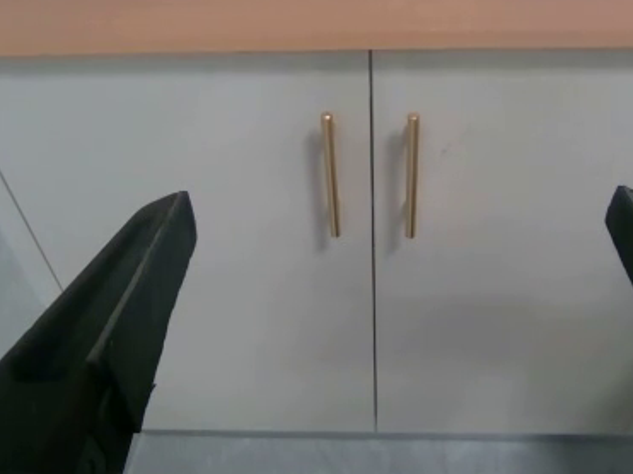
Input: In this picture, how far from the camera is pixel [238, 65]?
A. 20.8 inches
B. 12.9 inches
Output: A. 20.8 inches
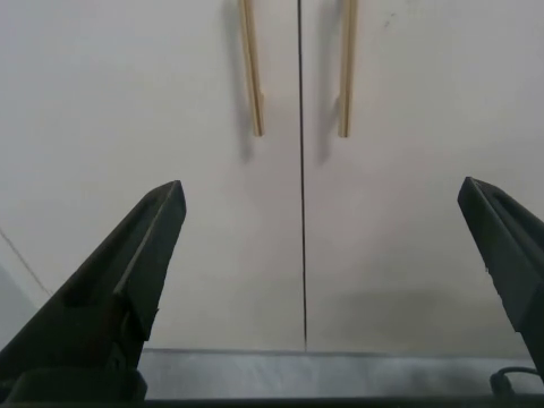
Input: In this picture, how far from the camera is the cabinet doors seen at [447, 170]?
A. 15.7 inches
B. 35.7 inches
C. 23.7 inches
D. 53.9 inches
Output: A. 15.7 inches
